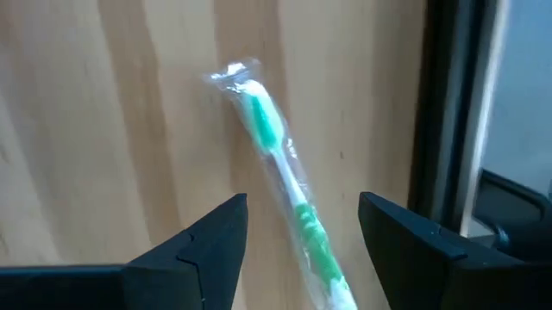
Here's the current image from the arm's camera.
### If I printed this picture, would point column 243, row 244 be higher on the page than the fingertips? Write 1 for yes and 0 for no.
0.

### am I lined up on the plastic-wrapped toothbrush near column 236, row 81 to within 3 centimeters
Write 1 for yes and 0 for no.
0

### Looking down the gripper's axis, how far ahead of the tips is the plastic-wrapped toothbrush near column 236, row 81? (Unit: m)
0.030 meters.

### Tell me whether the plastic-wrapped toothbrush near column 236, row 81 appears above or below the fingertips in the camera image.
Above.

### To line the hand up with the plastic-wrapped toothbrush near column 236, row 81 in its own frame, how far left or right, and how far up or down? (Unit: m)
0.030 meters left; 0.043 meters up.

